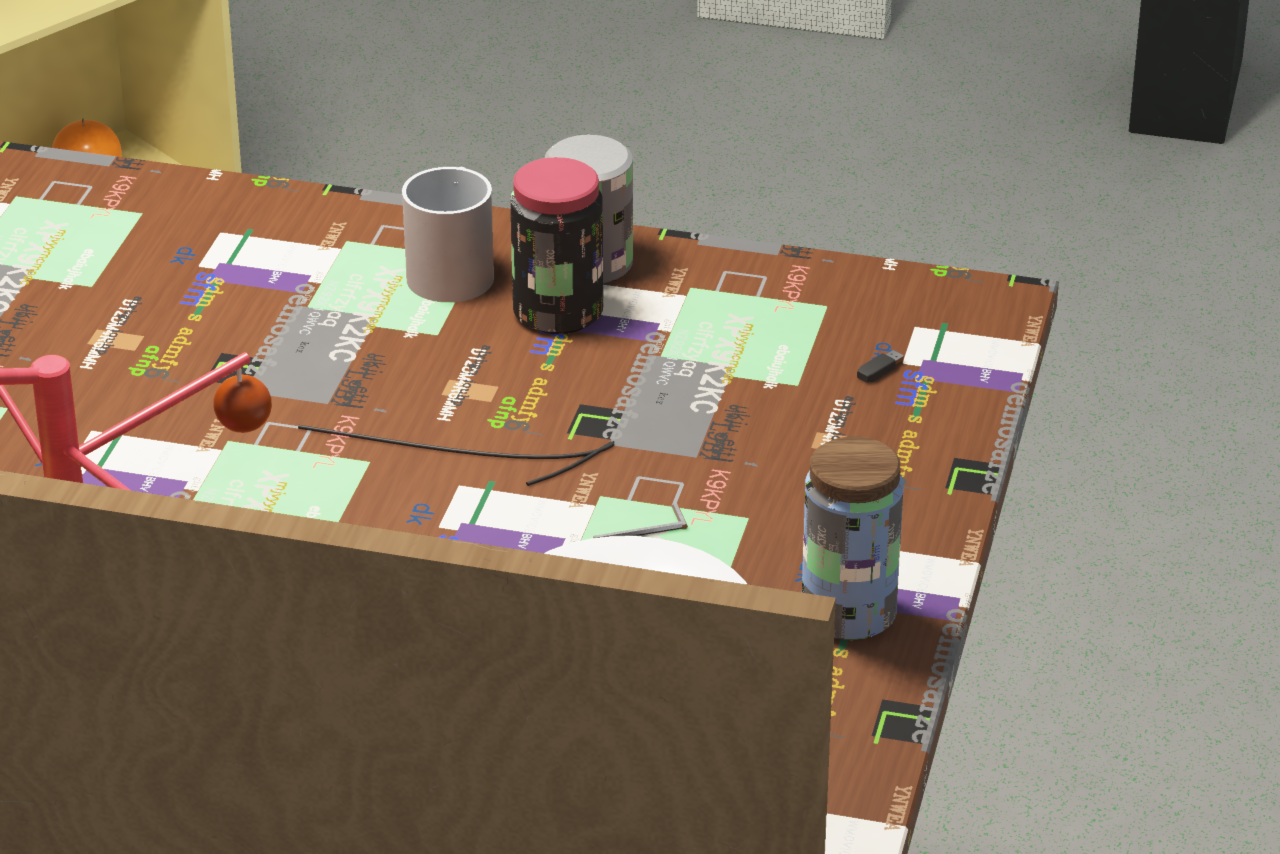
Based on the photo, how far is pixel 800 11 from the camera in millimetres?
5064

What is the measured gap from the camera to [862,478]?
2476mm

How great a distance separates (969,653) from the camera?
12.818 ft

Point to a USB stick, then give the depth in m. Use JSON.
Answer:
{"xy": [879, 366], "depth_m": 2.826}

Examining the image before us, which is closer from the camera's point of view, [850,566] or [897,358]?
[850,566]

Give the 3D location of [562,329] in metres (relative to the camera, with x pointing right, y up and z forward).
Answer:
(-0.064, 0.081, 2.872)

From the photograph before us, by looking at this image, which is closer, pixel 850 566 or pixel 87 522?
pixel 87 522

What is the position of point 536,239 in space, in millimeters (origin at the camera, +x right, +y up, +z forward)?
(-84, 153, 2824)

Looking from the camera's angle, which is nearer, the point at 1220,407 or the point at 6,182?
the point at 6,182

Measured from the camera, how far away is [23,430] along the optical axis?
2497 millimetres

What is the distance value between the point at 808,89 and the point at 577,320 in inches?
83.87

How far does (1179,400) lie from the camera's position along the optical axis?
431.3 centimetres

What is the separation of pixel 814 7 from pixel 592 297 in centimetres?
226.1

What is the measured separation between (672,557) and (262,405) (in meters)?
0.331

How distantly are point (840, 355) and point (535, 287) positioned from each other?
25.7 cm

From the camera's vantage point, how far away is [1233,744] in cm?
377.9

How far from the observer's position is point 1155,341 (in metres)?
4.420

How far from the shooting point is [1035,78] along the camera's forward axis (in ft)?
16.305
